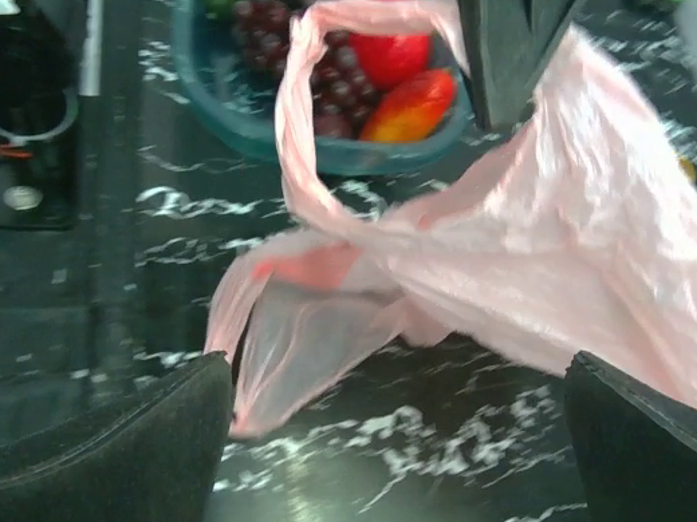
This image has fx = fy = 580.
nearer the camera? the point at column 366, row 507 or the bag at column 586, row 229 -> the bag at column 586, row 229
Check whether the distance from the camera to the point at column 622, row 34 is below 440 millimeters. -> no
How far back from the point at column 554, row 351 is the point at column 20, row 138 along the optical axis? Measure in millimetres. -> around 231 millimeters
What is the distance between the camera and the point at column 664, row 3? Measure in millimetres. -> around 789 millimeters
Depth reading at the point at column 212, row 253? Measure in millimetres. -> around 491 millimeters
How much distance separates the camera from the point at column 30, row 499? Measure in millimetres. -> around 71 millimeters
